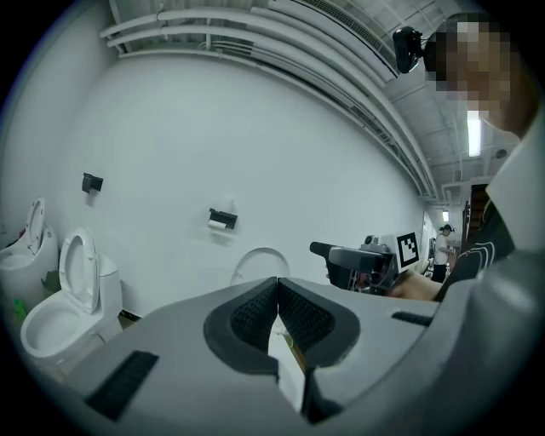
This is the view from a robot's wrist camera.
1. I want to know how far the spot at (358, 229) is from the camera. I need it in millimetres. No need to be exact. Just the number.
1235
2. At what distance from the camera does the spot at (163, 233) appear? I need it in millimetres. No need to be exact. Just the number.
691
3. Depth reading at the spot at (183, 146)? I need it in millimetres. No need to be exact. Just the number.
719
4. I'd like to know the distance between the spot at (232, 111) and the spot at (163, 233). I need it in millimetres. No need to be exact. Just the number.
1029
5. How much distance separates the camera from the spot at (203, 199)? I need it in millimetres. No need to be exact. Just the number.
776
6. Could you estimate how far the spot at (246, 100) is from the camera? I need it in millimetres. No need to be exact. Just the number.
847
